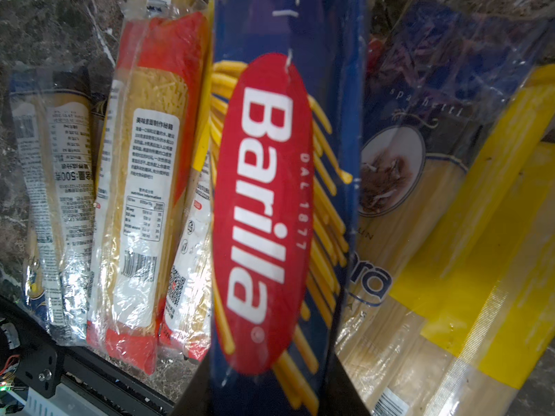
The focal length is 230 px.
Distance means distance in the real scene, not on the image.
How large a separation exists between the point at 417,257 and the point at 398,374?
0.08 m

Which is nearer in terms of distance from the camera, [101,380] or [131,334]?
[131,334]

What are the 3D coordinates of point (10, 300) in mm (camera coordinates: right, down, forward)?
(-390, 125, 318)

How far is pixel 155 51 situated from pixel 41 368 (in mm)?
400

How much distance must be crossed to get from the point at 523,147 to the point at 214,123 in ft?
0.61

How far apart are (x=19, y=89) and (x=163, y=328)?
25.2 cm

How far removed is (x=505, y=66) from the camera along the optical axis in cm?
13.3

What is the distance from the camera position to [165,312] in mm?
186

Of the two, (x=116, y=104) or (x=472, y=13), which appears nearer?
(x=472, y=13)

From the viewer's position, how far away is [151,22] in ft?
0.60

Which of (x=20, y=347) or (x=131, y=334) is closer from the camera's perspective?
(x=131, y=334)

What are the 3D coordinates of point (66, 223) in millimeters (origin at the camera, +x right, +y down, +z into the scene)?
(-213, 15, 224)

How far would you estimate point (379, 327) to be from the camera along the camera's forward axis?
17.3 centimetres

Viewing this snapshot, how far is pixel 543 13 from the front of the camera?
12.9cm

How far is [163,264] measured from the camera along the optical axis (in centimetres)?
18.9

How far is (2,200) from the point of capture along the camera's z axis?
1.037 feet

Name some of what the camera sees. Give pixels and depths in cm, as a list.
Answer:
- Barilla box (262,215): 5.3 cm

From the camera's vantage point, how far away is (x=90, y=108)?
23.7 centimetres
